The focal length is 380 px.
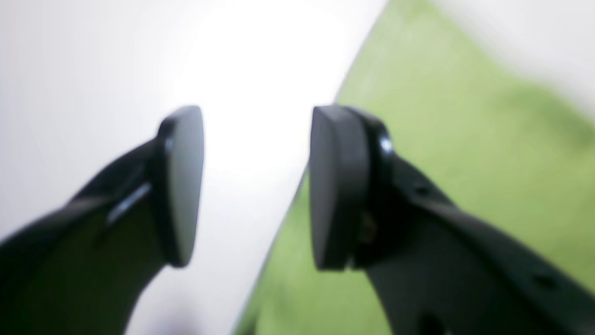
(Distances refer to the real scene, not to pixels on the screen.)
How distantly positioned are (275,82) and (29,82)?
0.497 feet

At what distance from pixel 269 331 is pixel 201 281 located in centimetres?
4.7

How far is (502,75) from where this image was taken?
31.8cm

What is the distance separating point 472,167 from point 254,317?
0.608 feet

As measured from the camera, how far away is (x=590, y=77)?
34.6 cm

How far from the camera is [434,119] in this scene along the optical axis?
28.9cm

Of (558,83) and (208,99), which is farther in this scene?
(558,83)

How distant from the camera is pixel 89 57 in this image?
22.4cm

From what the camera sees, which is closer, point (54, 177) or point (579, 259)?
point (54, 177)

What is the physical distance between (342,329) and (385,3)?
0.779 ft

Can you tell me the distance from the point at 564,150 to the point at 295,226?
0.751ft

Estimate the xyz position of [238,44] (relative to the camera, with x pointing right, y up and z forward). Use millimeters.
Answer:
(-41, 84, 256)

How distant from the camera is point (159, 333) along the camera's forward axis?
0.200 meters

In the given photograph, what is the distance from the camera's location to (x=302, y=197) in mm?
243

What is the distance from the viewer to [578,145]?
0.323 m

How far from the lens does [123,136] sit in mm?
220

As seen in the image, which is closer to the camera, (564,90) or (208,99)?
(208,99)

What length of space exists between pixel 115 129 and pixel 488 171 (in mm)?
257

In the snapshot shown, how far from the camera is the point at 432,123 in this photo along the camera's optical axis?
0.287 metres

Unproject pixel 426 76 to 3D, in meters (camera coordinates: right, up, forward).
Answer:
(0.096, 0.069, 0.296)

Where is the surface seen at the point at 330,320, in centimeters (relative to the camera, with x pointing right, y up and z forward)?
(1.9, -8.9, 22.8)
